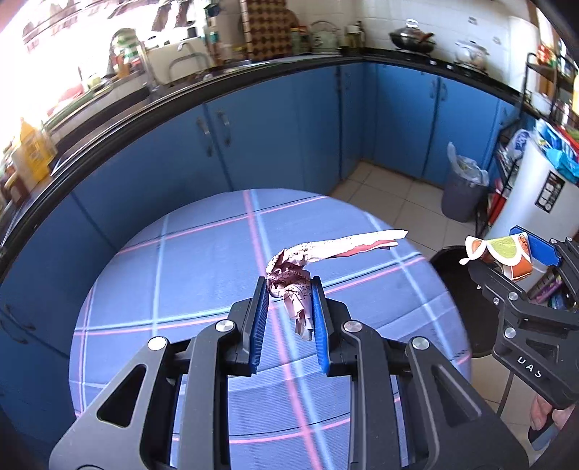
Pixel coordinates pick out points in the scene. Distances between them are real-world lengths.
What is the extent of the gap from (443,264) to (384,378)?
0.435 m

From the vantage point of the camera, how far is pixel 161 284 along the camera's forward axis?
11.13 inches

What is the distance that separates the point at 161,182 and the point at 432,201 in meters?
1.416

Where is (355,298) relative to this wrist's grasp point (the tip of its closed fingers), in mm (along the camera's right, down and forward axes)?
(77, 41, 111)

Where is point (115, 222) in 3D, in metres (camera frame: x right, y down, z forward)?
(-0.389, -0.024, 0.390)

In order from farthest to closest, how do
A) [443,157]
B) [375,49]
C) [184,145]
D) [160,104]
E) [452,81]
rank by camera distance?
[375,49]
[443,157]
[452,81]
[184,145]
[160,104]

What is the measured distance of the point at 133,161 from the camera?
378mm

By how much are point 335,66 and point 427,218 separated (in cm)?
94.3

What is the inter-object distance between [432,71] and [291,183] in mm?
1029

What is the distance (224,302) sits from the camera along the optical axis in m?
0.258

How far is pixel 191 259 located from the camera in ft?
1.014

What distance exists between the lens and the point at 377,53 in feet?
3.940

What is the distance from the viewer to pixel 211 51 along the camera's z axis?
2.490ft

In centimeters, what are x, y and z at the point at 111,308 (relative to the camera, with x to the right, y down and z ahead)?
(-28.2, 12.0, 25.6)

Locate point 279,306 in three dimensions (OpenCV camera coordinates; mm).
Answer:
(-11, 85, 248)

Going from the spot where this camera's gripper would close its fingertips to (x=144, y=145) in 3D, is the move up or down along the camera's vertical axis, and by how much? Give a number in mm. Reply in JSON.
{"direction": "up", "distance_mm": 224}

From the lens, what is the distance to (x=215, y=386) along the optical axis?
0.048 metres

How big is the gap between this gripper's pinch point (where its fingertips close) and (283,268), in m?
0.026

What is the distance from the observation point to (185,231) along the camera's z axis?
1.146ft

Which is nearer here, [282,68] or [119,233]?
[119,233]

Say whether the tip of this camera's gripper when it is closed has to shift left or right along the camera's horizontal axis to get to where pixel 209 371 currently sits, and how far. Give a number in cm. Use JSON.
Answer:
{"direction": "left", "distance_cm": 2.3}

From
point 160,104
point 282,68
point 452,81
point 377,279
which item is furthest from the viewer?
point 452,81

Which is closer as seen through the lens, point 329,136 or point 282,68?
point 282,68

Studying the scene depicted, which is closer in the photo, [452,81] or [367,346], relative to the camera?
[367,346]

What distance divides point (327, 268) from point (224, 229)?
0.171 meters

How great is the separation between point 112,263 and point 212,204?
230mm

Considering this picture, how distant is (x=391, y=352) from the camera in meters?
0.065
